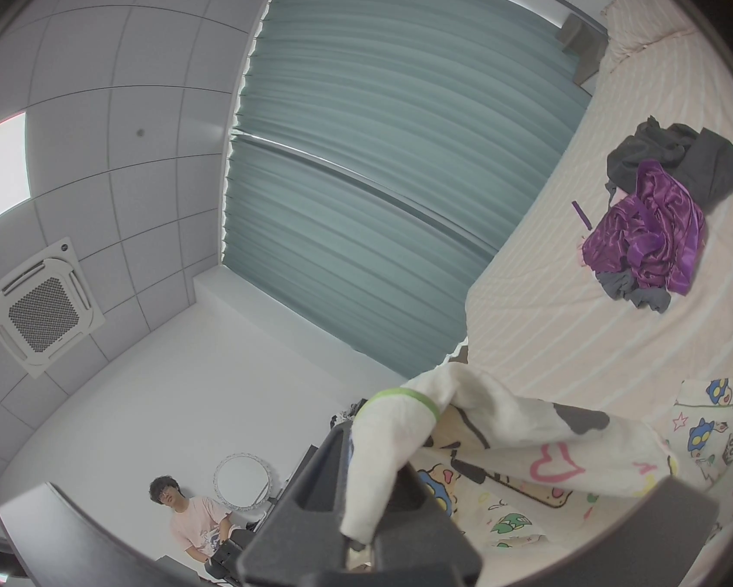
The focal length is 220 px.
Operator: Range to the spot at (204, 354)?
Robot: 79.8 inches
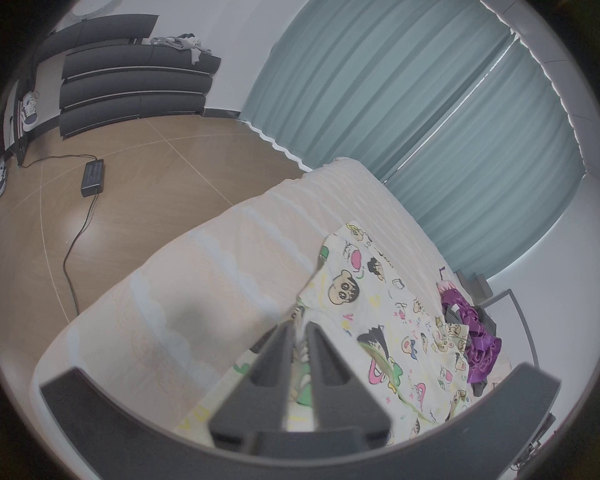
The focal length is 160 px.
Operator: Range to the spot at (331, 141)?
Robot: 52.0 inches
